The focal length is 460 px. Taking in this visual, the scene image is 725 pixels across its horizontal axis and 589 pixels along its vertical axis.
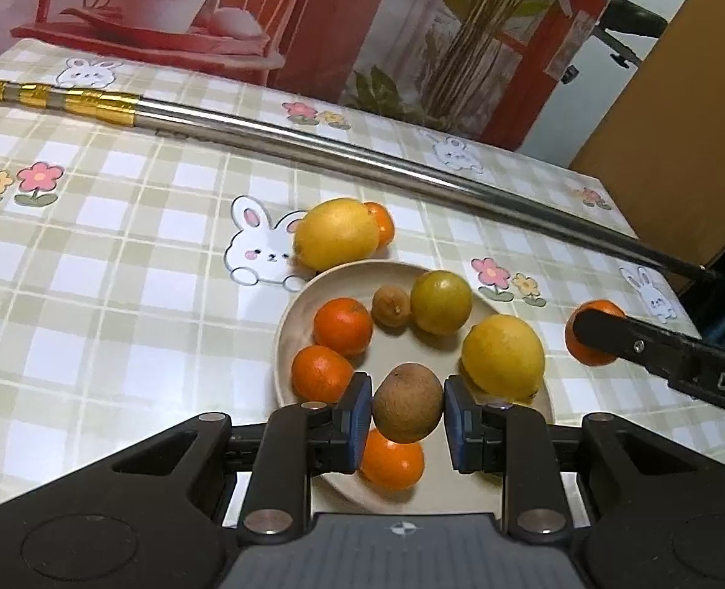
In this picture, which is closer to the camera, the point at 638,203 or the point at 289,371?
the point at 289,371

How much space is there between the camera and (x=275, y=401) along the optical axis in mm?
260

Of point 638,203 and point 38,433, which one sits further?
point 638,203

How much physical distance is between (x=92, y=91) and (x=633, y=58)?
102.4cm

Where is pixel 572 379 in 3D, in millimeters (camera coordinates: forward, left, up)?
(357, -176, -74)

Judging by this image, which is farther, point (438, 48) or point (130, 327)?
point (438, 48)

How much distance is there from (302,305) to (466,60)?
60.2 centimetres

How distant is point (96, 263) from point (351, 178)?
0.247 metres

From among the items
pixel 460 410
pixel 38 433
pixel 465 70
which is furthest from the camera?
pixel 465 70

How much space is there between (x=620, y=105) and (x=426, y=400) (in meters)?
0.721

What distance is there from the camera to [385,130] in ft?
1.719

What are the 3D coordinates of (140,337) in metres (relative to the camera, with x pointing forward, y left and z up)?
(0.252, 0.133, -0.027)

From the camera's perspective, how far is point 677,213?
60.6 centimetres

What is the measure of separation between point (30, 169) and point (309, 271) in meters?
0.249

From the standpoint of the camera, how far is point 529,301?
404 mm

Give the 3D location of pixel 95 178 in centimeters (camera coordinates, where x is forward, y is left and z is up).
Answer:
(31.1, 21.3, 8.7)

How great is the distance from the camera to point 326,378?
245mm

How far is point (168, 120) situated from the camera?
0.364 m

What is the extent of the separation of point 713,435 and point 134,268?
560 millimetres

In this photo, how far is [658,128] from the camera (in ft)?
1.904

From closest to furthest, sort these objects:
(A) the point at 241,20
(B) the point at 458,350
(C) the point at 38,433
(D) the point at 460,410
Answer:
1. (D) the point at 460,410
2. (C) the point at 38,433
3. (B) the point at 458,350
4. (A) the point at 241,20

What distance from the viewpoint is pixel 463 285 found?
0.309 m

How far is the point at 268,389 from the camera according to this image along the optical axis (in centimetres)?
26.3
